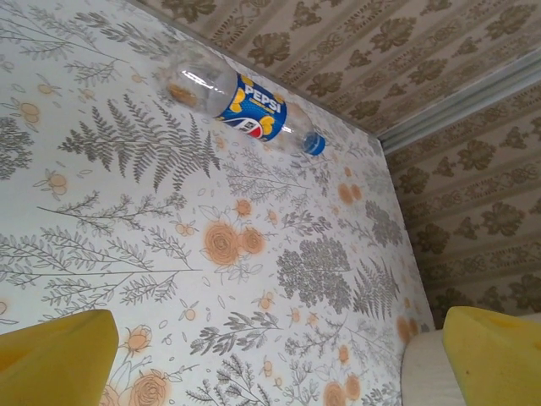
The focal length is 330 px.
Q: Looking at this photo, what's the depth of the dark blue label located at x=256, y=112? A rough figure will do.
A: 37 centimeters
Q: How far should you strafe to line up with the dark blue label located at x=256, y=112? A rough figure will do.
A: left by 2 centimeters
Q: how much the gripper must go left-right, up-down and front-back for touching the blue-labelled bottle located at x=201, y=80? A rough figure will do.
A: left by 8 centimeters, then up by 4 centimeters, then forward by 29 centimeters
